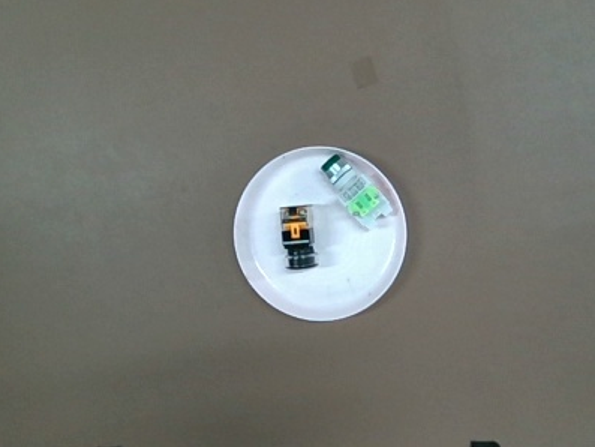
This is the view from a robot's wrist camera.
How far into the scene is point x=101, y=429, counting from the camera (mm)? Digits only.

689

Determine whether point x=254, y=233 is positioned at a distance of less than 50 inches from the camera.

yes

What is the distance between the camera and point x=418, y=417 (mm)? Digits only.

615

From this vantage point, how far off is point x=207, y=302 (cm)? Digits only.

65.7

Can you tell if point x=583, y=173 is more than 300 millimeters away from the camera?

yes

